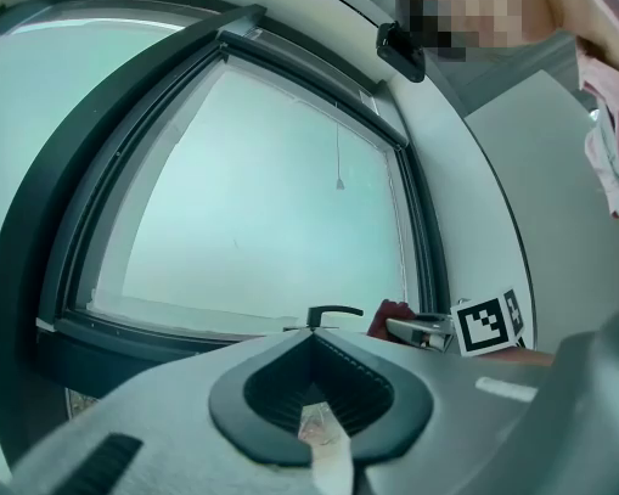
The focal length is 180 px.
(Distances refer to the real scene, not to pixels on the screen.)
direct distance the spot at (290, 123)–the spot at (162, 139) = 14.0 in.
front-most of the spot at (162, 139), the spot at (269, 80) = The spot at (162, 139).
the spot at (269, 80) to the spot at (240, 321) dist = 28.1 in.
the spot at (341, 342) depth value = 3.5 in.
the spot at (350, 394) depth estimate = 3.0 in.
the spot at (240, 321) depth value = 11.6 in.
